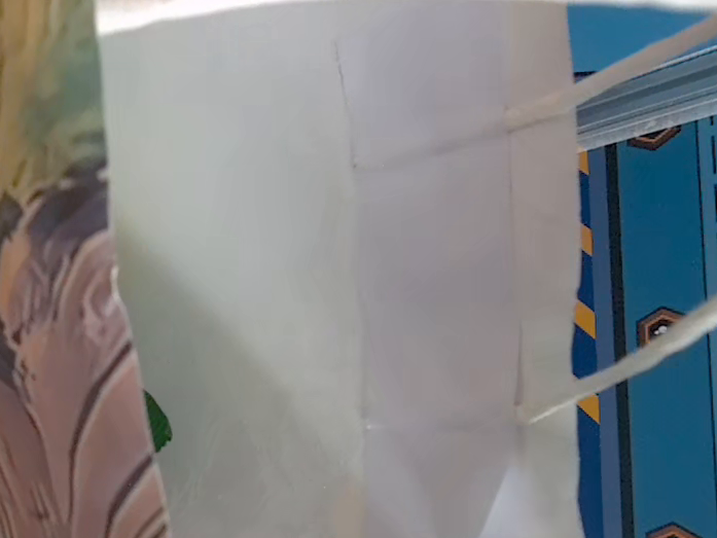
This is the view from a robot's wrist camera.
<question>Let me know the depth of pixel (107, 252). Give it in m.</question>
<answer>Estimated at 0.068 m.</answer>
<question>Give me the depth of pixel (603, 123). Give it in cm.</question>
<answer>I'd estimate 90.7 cm.</answer>
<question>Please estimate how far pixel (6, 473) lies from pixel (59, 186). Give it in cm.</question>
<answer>Close to 3.5 cm.</answer>
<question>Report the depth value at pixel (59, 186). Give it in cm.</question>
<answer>7.0 cm or so.</answer>
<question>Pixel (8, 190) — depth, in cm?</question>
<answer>Estimated at 7.4 cm.</answer>
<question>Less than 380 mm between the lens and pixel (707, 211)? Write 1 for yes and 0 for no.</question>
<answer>0</answer>
